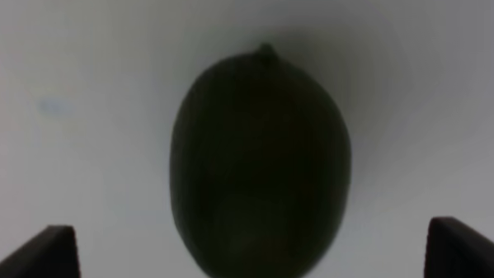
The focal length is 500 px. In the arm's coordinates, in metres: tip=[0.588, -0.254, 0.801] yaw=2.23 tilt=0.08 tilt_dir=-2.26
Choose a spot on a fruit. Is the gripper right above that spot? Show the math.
Fruit: pixel (260, 176)
Where the gripper would land: (250, 199)
Offset right in the image ≈ 0.003 m
Offset up in the image ≈ 0.007 m
Image right, in the arm's axes = (cos(yaw), sin(yaw)) = (cos(2.23), sin(2.23)) = (-0.612, 0.790)
Image up, in the arm's axes = (-sin(yaw), cos(yaw)) = (-0.790, -0.612)
Move = offset right · image right + offset up · image up = 0.003 · (-0.612, 0.790) + 0.007 · (-0.790, -0.612) = (-0.007, -0.002) m
Goal = tip + move = (0.588, -0.254) + (-0.007, -0.002) = (0.581, -0.256) m
Length of the move = √((-0.007)² + (-0.002)²) = 0.007 m
Lined up (within 0.02 m)? 0.007 < 0.02, so yes
